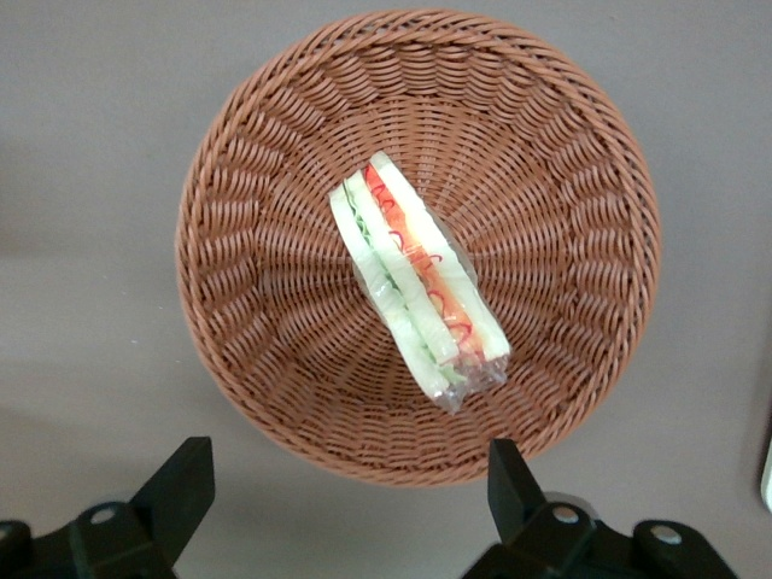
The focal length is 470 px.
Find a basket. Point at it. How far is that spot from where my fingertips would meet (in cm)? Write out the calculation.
Where the fingertips would meet: pixel (354, 445), depth ≈ 16.3 cm
Basket: pixel (267, 243), depth ≈ 32.4 cm
Ahead = object depth − fingertip depth = 32.4 − 16.3 = 16.1 cm
Right of the fingertips ≈ -7.3 cm
Down from the fingertips ≈ -8.9 cm
Distance = √(ahead² + right² + down²) = √(16.1² + (-7.3)² + (-8.9)²) = 19.8 cm
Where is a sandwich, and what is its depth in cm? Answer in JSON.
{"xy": [416, 278], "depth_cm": 24.0}
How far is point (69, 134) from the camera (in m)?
0.32
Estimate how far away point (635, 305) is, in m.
0.28
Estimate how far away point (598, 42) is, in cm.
30.0
